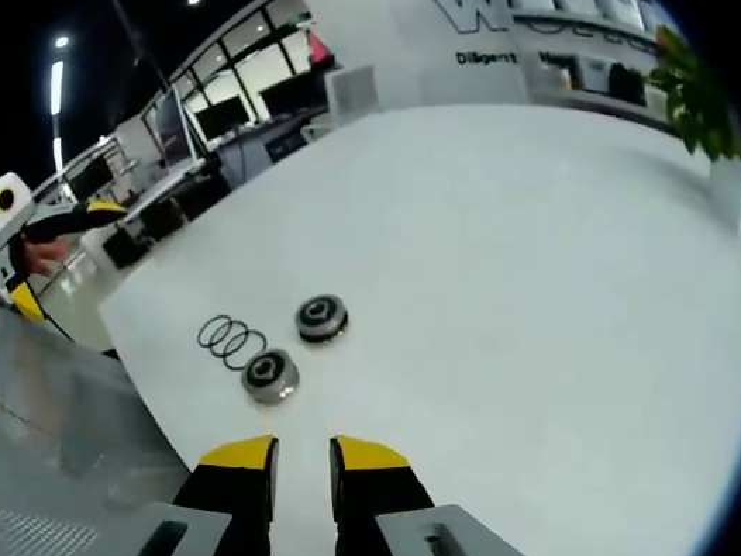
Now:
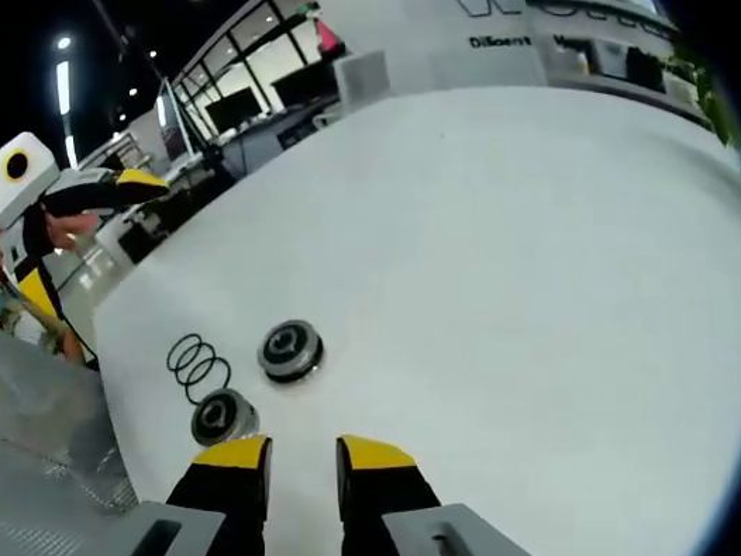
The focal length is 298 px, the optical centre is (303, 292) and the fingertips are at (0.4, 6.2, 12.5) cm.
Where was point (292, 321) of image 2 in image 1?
[322, 296]
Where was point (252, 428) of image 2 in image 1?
[296, 379]
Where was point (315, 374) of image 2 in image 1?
[342, 337]
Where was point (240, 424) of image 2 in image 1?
[288, 374]
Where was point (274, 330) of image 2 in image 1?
[307, 302]
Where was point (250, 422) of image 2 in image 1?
[294, 374]
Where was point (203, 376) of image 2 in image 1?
[239, 347]
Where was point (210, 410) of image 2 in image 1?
[260, 365]
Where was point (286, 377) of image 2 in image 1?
[320, 337]
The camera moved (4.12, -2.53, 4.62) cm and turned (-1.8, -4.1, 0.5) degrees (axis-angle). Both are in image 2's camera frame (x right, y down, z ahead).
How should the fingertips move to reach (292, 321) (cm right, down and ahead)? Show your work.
Same point in image 1: (322, 296)
Lens distortion: small
Corrected for the turn = (322, 296) rotated by (1.8, 4.1, -0.5) degrees = (344, 286)
Disparity in x = 344 - 292 = 52 px
Pixels from centre = 344 - 303 = 41 px
Depth = (focal length * move right - pixels from centre * move ahead) / disparity = (298 * 4.12 - 41 * 4.62) / 52 = (1227.76 - 189.42) / 52 = 1038.34 / 52 = 20.0 cm
Right of the camera = (x - centre x) * depth / focal length = (292 - 303) * 20.0 / 298 = -0.7 cm
Down from the camera = (y - centre y) * depth / focal length = (321 - 292) * 20.0 / 298 = 1.9 cm
Offset = (right, down, depth) - fingertips = (-0.7, 1.9, 20.0) - (0.4, 6.2, 12.5) = (-1.1, -4.3, 7.5) cm
Between the fingers? no
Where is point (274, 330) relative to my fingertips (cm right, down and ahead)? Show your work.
Same point in image 1: (307, 302)
Lens distortion: small
Corrected for the turn = (307, 302) rotated by (1.8, 4.1, -0.5) degrees = (328, 293)
Disparity in x = 328 - 274 = 54 px
Pixels from centre = 328 - 303 = 25 px
Depth = (focal length * move right - pixels from centre * move ahead) / disparity = (298 * 4.12 - 25 * 4.62) / 54 = (1227.76 - 115.5) / 54 = 1112.26 / 54 = 20.6 cm
Right of the camera = (x - centre x) * depth / focal length = (274 - 303) * 20.6 / 298 = -2.0 cm
Down from the camera = (y - centre y) * depth / focal length = (330 - 292) * 20.6 / 298 = 2.6 cm
Offset = (right, down, depth) - fingertips = (-2.0, 2.6, 20.6) - (0.4, 6.2, 12.5) = (-2.4, -3.6, 8.1) cm
Between the fingers? no
